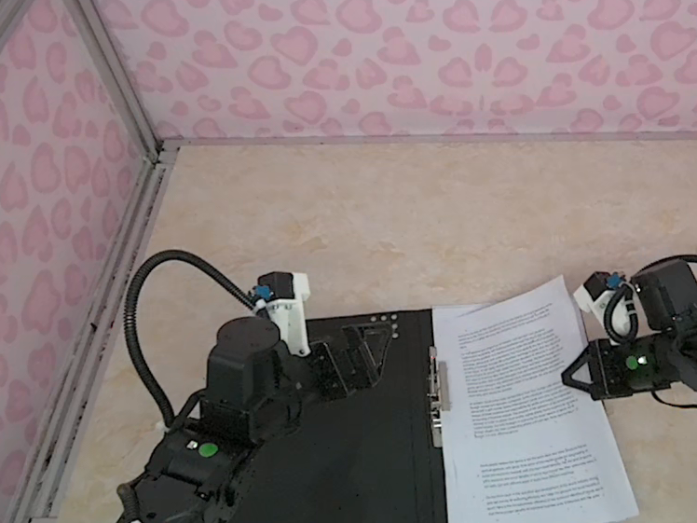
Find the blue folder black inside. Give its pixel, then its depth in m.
(361, 465), 0.877 m
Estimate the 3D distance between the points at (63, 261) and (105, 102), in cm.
27.4
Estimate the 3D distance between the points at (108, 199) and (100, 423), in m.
0.394
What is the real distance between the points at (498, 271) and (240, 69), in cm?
54.0
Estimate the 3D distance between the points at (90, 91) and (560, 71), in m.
0.754
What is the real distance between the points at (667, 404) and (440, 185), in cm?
54.0
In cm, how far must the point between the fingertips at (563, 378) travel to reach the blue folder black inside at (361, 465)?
27.8
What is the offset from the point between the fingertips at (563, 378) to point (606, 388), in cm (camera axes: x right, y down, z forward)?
3.0, -1.6, -10.8
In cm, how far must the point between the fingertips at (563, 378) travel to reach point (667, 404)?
14.8
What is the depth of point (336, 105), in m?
1.213
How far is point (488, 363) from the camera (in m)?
0.954
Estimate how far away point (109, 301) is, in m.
1.068
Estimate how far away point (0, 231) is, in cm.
88.0
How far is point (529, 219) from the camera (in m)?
1.125
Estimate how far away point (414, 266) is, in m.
1.065
